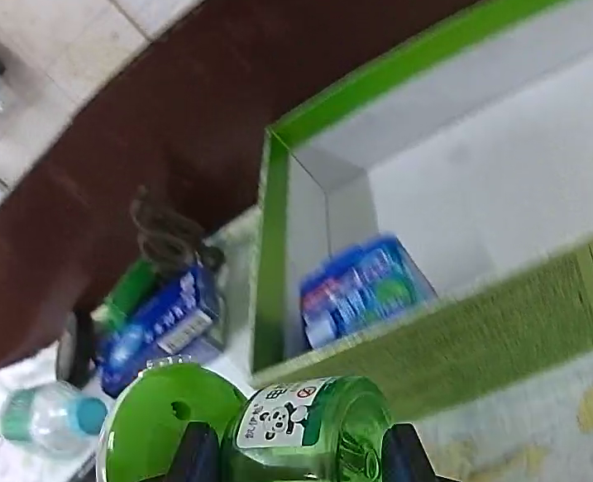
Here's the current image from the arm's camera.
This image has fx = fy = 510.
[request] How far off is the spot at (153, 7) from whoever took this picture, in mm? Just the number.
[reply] 774
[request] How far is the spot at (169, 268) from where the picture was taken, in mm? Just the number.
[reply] 364
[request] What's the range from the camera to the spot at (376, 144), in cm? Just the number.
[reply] 34.4
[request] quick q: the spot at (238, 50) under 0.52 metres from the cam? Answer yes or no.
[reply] Yes
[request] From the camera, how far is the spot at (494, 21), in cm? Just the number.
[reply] 28.3
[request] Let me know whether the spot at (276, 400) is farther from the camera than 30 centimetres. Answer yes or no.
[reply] No
